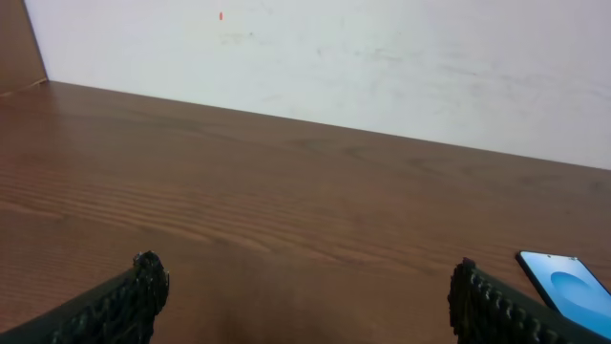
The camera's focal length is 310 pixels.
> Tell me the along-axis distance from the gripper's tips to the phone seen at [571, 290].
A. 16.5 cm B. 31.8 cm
A
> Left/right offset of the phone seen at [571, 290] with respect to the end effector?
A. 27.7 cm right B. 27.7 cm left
A
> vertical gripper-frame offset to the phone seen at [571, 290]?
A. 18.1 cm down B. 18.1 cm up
A
